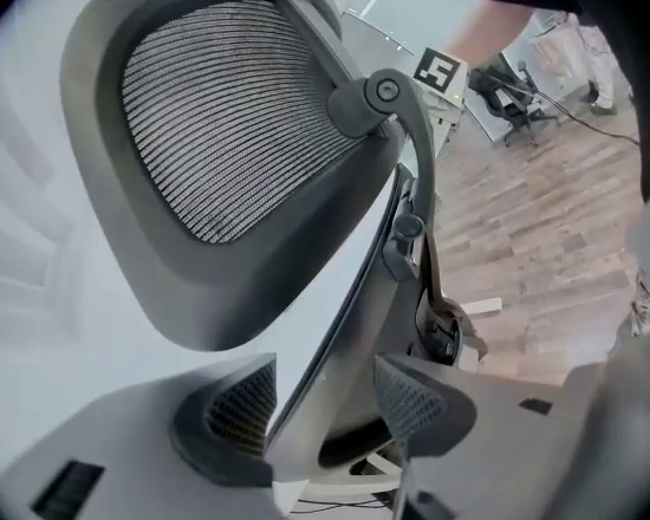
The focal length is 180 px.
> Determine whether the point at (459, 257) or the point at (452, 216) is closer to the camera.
the point at (459, 257)
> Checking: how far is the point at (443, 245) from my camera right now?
1.38 m
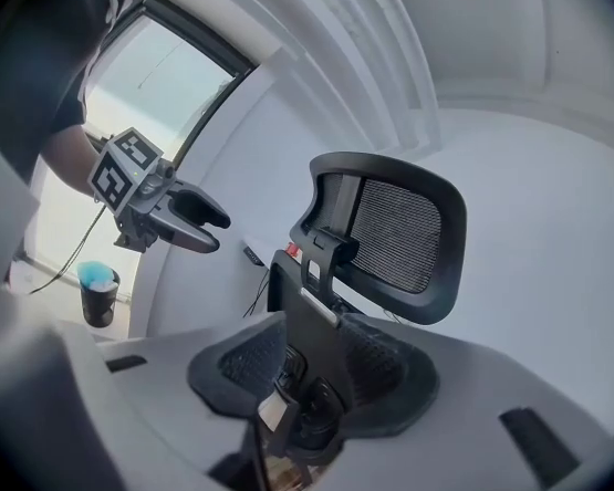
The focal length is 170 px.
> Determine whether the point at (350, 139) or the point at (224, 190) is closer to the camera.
the point at (224, 190)
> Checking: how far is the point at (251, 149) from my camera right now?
0.70 m
